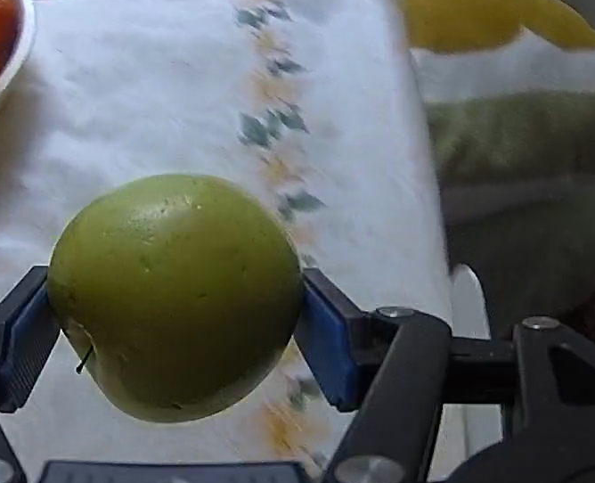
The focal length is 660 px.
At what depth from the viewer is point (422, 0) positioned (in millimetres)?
605

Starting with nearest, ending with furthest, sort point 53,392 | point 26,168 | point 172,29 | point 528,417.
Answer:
point 528,417 → point 53,392 → point 26,168 → point 172,29

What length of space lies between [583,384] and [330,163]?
0.876 feet

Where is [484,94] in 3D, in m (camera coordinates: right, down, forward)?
(0.162, -0.119, 0.543)

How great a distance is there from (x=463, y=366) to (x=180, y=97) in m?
0.30

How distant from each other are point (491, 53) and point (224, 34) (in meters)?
0.27

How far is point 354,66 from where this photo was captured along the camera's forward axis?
1.249 feet

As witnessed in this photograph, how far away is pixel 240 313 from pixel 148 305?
1.6cm

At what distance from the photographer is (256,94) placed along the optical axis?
368 millimetres

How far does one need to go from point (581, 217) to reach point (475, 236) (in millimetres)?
127

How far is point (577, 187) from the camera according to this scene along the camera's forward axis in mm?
578

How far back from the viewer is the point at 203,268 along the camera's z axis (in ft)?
0.38

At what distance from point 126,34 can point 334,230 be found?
7.13 inches

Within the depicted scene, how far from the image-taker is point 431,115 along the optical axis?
0.54 meters

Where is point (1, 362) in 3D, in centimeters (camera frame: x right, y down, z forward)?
(-4.4, 2.0, 9.4)

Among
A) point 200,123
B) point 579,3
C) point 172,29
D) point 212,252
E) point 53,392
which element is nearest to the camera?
point 212,252

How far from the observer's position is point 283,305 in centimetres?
12.5

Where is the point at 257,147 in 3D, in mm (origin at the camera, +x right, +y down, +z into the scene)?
(-21, -49, 348)

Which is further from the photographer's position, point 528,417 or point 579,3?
point 579,3

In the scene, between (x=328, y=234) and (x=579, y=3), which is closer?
(x=328, y=234)

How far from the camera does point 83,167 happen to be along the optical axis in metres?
0.33

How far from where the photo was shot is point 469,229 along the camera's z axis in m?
0.59

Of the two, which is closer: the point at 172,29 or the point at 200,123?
the point at 200,123
